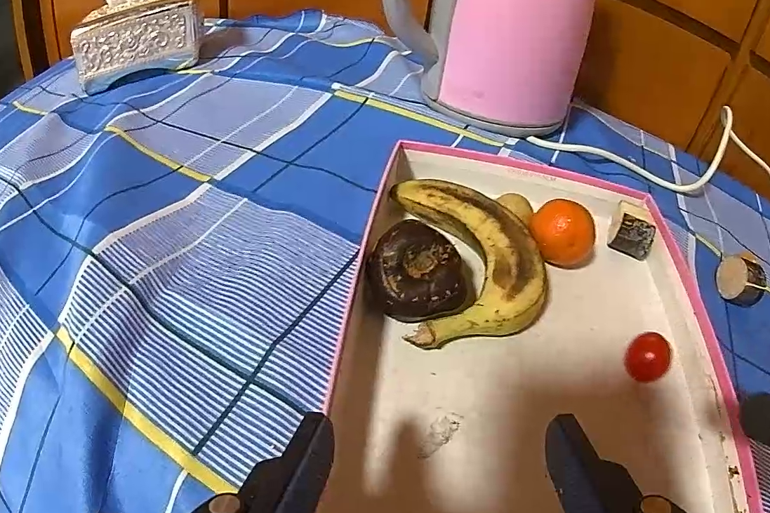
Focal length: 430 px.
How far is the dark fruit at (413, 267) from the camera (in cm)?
21.1
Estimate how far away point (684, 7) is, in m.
0.34
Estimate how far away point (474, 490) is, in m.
0.16
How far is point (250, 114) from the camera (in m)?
0.33
